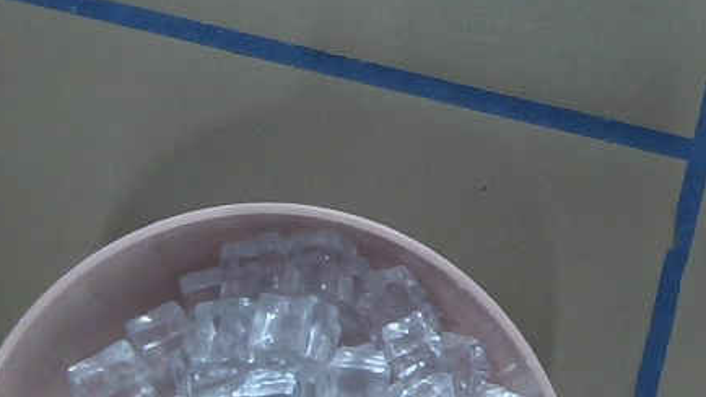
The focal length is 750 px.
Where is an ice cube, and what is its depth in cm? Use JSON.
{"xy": [360, 371], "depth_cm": 27.6}
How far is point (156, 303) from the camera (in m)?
0.30
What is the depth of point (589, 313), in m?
0.34
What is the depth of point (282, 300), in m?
0.28
